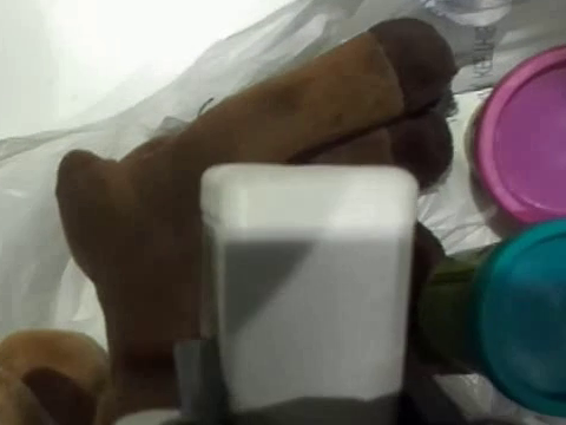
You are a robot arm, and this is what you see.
The white box near [310, 308] appears at a camera distance of 0.15 m.
The spot at [290, 414] appears at a camera distance of 0.15 m.
The spot at [166, 406] appears at a camera distance of 0.25 m.
The spot at [142, 105] appears at a camera distance of 0.27 m.
The spot at [109, 71] appears at a camera distance of 0.30 m.
The spot at [282, 206] appears at a camera distance of 0.15 m.
